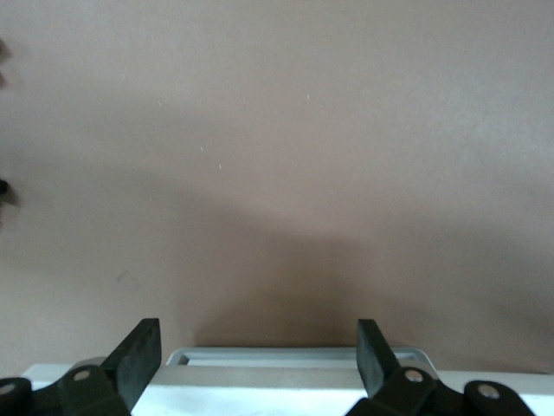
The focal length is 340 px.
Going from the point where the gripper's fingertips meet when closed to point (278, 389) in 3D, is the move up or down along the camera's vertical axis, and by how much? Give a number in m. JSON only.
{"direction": "down", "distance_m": 0.046}

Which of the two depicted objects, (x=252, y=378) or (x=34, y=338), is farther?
(x=34, y=338)

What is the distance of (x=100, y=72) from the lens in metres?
0.33

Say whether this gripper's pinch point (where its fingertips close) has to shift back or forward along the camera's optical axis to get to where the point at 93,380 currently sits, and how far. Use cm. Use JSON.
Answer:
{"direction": "back", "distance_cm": 6.2}

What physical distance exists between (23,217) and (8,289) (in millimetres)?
100

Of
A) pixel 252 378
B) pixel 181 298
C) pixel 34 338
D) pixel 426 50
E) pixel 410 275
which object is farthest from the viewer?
pixel 34 338

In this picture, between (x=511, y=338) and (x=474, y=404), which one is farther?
(x=511, y=338)

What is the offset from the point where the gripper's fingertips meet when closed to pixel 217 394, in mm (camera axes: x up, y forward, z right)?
(-51, 43, -28)

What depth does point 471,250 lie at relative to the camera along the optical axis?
0.34 meters

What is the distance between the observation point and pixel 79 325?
1.327 feet

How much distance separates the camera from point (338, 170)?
33.0cm

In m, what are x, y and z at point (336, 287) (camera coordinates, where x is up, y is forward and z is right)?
(-0.082, 0.363, 0.061)

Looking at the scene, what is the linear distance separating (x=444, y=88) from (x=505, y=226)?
150 mm

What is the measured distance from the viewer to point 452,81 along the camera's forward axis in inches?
11.85

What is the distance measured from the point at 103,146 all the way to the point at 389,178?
0.960 ft

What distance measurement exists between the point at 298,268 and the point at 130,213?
190mm

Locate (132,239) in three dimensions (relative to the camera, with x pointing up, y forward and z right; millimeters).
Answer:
(-31, 369, -162)

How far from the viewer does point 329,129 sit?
0.32 meters

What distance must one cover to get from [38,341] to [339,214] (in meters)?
0.40

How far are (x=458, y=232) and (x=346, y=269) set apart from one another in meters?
0.12

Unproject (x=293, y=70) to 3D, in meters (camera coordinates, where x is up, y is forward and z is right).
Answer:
(0.131, 0.310, 0.012)

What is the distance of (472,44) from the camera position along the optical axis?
0.29m

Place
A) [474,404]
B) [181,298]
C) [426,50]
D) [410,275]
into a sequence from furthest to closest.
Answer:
[181,298] > [410,275] > [426,50] > [474,404]

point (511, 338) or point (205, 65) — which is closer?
point (205, 65)

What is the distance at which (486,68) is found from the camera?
0.969 ft

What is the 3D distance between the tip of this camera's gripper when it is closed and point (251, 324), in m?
0.23

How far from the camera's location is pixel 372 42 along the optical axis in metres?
0.30
